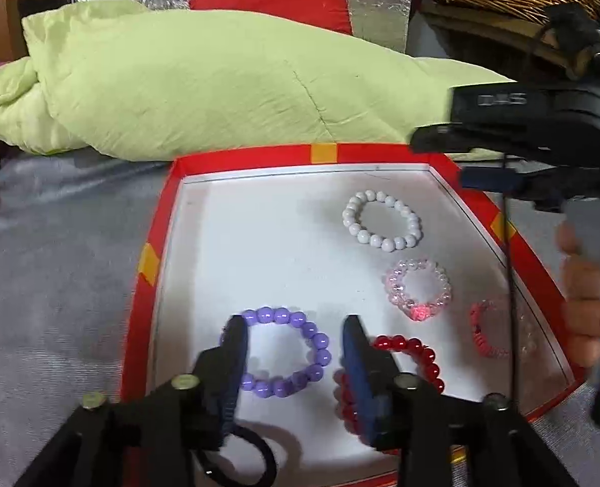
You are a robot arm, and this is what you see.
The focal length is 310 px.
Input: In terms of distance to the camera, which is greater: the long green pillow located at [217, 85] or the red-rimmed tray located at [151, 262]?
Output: long green pillow
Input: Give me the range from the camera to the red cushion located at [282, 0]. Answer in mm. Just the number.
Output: 612
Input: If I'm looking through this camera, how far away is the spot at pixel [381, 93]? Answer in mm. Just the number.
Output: 290
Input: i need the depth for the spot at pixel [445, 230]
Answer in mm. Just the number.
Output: 238
